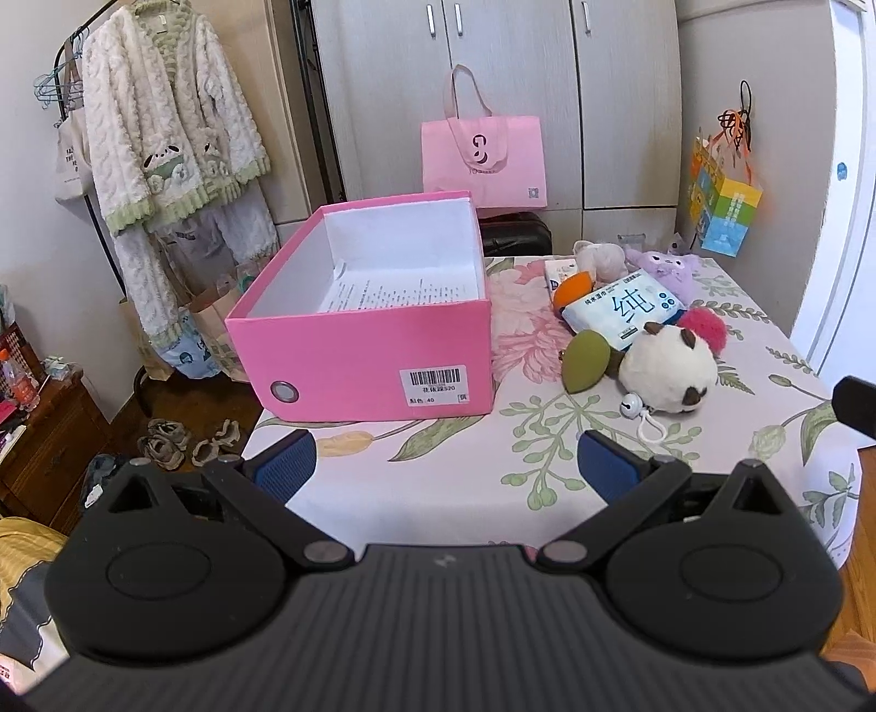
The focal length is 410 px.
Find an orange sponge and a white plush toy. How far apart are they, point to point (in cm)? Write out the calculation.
Orange sponge: pixel (579, 285), depth ≈ 41.3 cm
White plush toy: pixel (603, 260), depth ≈ 44.5 cm
Offset in the image plane ≈ 5.5 cm
Depth offset = 44.5 − 41.3 = 3.2 cm
Total distance = √(offset in the image plane² + depth offset²) = √(5.5² + 3.2²) = 6.4 cm
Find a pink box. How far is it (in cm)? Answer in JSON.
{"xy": [366, 320], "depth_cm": 27.5}
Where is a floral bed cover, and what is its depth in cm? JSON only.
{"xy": [497, 478], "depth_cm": 28.0}
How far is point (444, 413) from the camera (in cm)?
32.8
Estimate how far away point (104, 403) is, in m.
1.131
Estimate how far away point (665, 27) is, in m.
0.784
